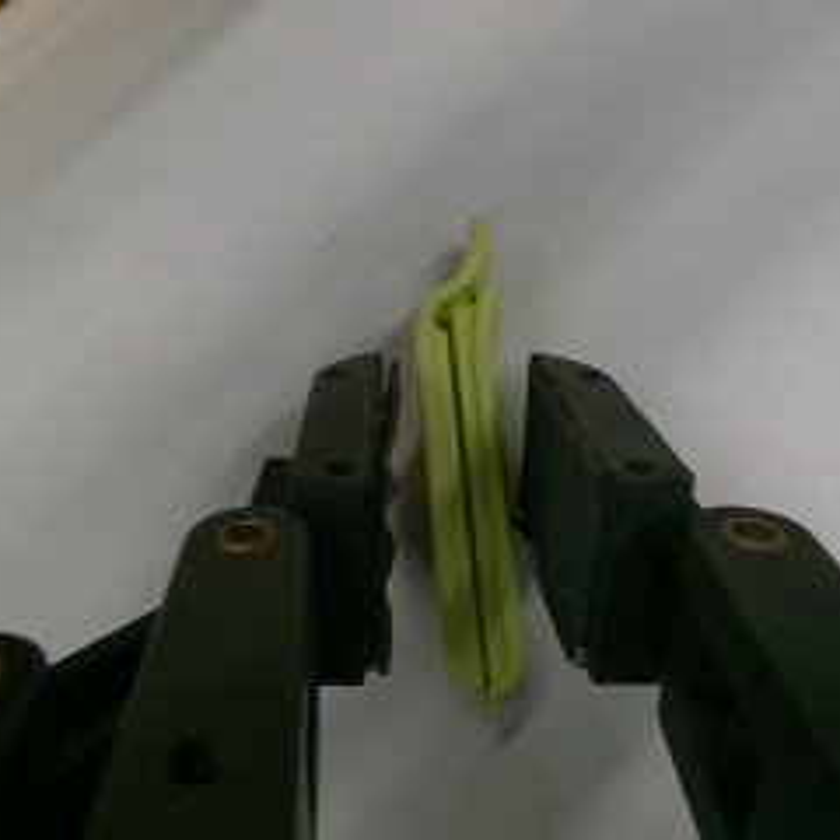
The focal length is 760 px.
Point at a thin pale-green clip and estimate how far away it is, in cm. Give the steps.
Position in the image: (453, 320)
Opposite edges: (451, 277), (487, 709)
Size in the image = sqrt((487 - 451)**2 + (709 - 277)**2) = 433 px
Actual size ~ 5.9 cm
Distance from the camera = focal length * actual size / size in the image = 760 * 5.9 / 433 = 10.4 cm
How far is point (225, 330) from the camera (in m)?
0.123
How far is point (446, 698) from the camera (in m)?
0.107
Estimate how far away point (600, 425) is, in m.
0.083
